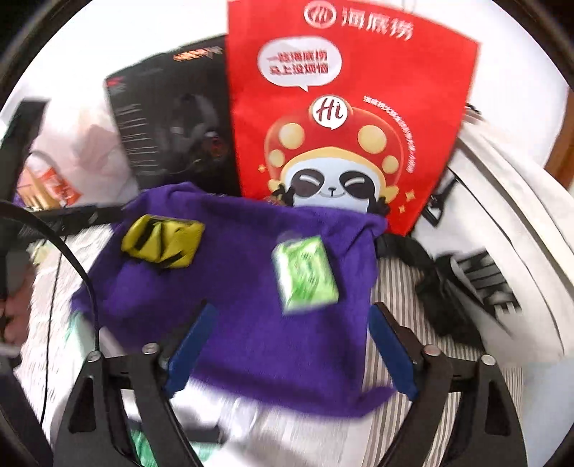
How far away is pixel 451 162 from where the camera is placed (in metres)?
0.177

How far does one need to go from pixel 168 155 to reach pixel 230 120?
116 millimetres

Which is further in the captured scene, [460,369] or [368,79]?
[368,79]

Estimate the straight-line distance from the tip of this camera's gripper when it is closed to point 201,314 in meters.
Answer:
0.056

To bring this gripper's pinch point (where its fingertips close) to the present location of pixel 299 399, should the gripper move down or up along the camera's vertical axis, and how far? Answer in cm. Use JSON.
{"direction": "down", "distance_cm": 8.9}

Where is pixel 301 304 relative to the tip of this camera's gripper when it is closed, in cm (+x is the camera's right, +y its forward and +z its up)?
(0.9, 7.5, -2.0)

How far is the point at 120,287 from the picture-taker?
0.220 meters

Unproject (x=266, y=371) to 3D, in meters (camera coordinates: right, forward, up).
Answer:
(-0.022, 0.178, -0.116)

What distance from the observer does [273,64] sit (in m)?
0.149

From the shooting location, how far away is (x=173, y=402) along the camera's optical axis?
0.499 feet

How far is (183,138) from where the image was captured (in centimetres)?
23.2

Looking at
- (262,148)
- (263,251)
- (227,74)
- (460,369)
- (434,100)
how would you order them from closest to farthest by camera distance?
(460,369)
(434,100)
(227,74)
(262,148)
(263,251)

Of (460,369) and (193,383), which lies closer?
(460,369)

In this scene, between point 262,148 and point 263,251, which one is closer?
point 262,148

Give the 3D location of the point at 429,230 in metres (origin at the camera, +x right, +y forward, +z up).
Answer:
(0.166, 0.227, 0.017)

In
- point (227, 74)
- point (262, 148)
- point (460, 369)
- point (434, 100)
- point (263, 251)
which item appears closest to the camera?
point (460, 369)

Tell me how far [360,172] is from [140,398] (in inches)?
9.42

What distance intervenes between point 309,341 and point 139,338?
18.4cm

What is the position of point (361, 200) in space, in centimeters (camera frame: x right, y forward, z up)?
(8.0, 23.8, 5.0)

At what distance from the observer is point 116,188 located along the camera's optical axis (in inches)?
11.36

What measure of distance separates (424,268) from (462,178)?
0.386 ft

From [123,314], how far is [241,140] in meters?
0.247

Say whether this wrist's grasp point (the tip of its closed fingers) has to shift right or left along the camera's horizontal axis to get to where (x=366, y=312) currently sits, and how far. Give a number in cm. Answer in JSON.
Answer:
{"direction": "right", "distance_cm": 6.8}

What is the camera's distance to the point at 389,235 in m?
0.258

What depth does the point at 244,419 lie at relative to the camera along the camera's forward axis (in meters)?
0.151

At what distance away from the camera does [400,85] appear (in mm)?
137

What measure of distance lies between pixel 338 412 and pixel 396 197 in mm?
219
